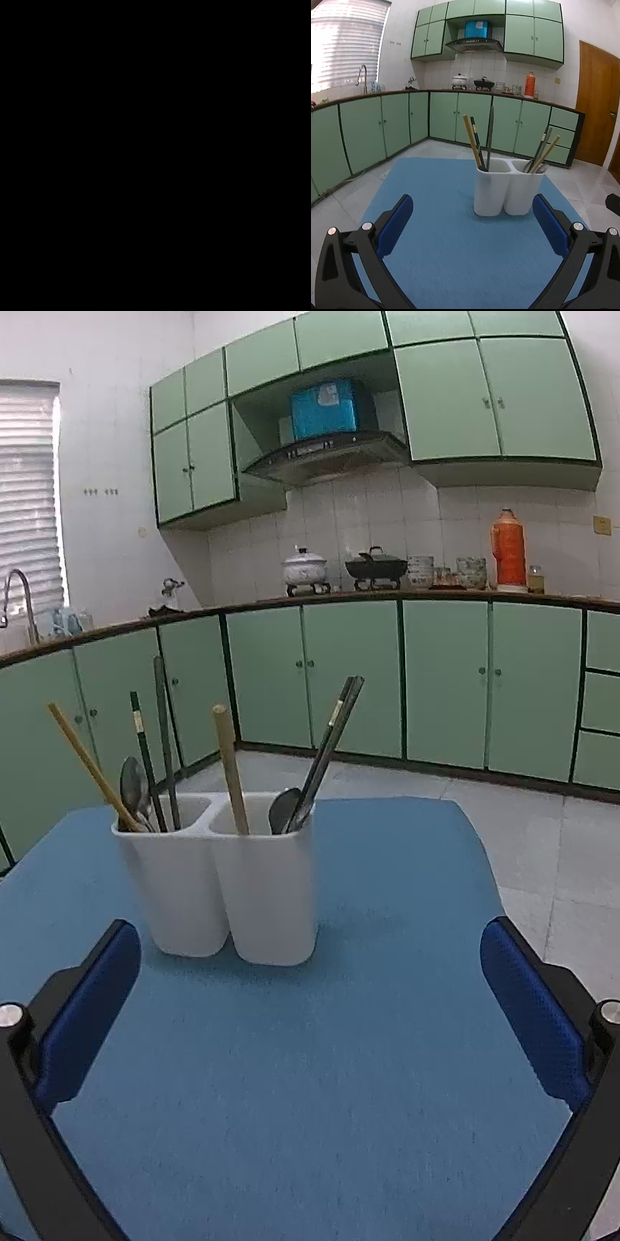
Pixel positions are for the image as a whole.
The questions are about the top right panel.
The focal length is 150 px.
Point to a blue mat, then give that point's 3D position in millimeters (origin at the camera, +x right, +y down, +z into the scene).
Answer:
(448,238), at (-36, 169, 261)

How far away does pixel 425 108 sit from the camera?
80.22 inches

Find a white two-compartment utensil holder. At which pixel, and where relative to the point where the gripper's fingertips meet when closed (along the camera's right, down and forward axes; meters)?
(510, 189), offset (0.089, 0.037, 0.166)

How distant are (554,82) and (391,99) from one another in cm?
222.8

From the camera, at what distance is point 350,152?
3.453 feet

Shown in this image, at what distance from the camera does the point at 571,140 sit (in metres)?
1.461

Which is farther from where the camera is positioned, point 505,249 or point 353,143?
point 353,143

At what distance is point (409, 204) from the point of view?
104mm

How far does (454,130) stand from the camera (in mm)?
2066

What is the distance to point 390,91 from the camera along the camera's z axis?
1335 millimetres

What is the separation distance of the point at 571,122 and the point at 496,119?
0.954 meters

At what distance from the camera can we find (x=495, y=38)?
5.874 ft

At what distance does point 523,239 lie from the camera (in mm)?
257

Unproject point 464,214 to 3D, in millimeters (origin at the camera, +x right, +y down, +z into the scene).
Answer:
(-2, 141, 327)

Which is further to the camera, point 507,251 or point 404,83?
point 404,83

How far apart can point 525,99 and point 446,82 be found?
59.42 inches

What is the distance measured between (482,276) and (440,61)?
9.438 ft

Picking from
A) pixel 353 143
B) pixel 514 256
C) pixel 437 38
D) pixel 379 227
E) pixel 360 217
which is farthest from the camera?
pixel 437 38

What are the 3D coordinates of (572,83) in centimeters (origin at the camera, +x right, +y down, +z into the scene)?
(161.3, -109.2, 159.2)
